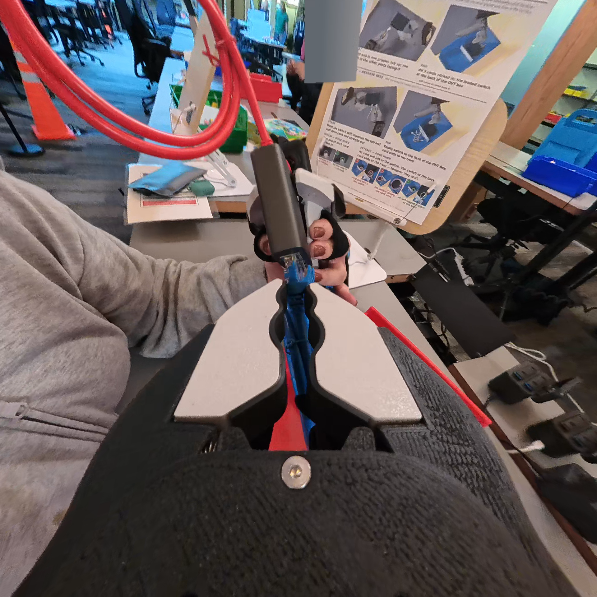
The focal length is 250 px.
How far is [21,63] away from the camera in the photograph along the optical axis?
2.07 meters

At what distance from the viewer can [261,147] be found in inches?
5.50

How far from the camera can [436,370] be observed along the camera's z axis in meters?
0.41

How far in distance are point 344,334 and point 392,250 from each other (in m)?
0.71

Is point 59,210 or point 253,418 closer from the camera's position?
point 253,418

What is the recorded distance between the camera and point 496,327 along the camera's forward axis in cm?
51.3

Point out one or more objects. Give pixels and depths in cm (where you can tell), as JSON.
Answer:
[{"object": "switch", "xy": [278, 206], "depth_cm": 13.5}, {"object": "pictured instruction board", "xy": [404, 113], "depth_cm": 45.6}, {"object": "red cable", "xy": [129, 126]}, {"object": "grey table", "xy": [193, 235], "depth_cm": 62.3}, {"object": "orange cone", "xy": [39, 97], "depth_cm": 222.5}, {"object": "blue cable", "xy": [295, 326]}]

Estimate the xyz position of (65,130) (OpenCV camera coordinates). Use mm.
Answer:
(-2251, -1624, 2416)

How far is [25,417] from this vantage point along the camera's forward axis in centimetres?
18.7

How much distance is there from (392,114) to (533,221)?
1778mm

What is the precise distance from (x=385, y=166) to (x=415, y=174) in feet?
0.20

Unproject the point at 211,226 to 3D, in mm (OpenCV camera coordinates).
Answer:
(-230, -190, 663)

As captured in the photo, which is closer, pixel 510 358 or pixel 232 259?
pixel 232 259

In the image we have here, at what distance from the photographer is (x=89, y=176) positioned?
2075 mm

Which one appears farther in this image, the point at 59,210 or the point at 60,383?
the point at 59,210

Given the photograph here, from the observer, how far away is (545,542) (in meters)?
0.32

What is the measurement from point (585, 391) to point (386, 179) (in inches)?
73.50

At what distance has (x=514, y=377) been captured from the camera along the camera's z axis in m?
0.43
